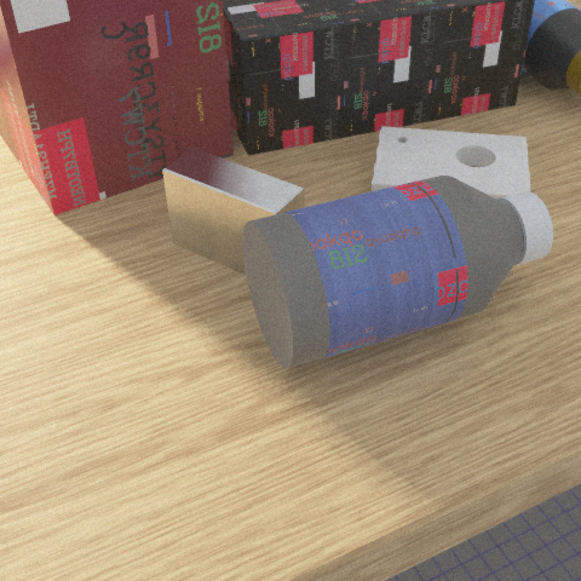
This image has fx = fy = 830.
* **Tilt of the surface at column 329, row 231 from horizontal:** 12 degrees
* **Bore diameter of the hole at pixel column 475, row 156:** 2.1 cm
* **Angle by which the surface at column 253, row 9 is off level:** 0 degrees
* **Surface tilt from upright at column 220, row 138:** 0 degrees
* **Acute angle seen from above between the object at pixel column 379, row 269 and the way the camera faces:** 70 degrees
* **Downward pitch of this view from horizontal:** 42 degrees
